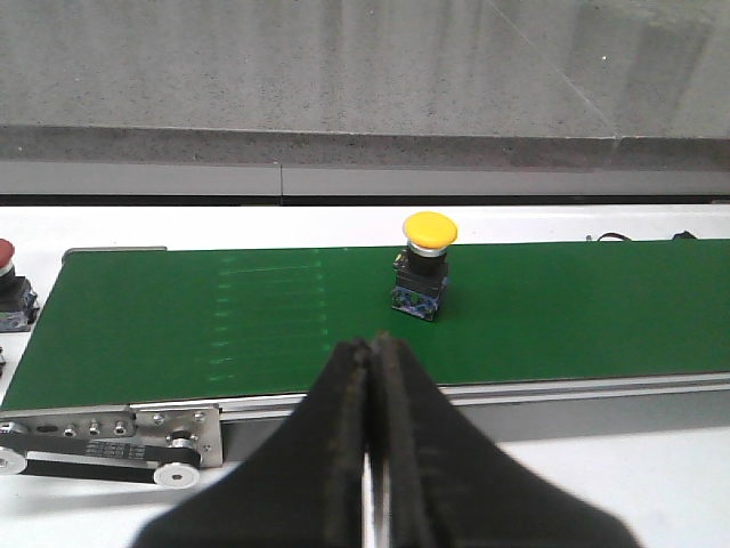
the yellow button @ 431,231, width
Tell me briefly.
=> Side to side, the width of the yellow button @ 431,231 is about 36 mm.
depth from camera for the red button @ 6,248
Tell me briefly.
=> The depth of the red button @ 6,248 is 438 mm.
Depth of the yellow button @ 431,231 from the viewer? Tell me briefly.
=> Measured from the camera, the yellow button @ 431,231 is 378 mm away.
